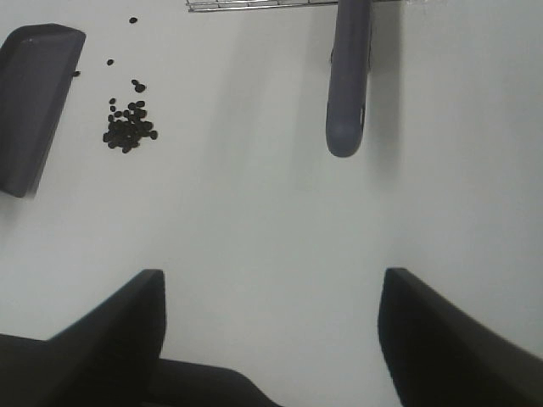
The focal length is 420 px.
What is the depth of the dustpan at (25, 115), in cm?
53.6
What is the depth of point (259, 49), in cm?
49.2
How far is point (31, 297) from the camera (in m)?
0.453
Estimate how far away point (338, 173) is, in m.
0.430
